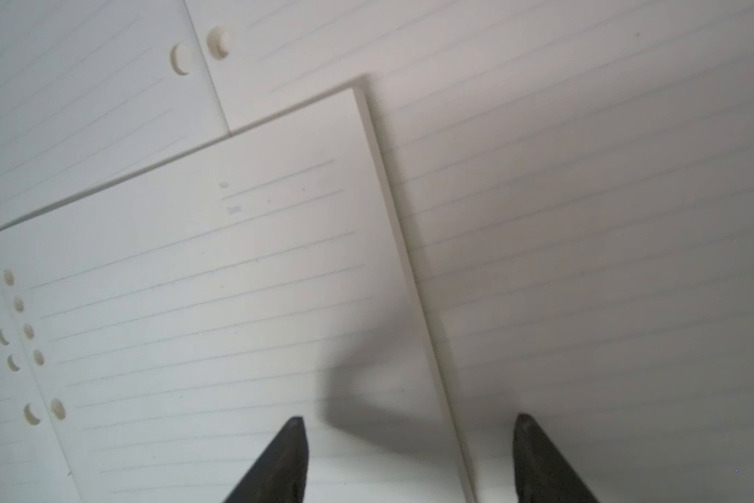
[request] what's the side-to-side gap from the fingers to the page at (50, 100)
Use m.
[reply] 0.115m to the left
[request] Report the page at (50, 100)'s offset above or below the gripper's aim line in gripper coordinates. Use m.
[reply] 0.071m up
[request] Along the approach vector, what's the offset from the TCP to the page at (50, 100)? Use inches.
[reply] 2.2in
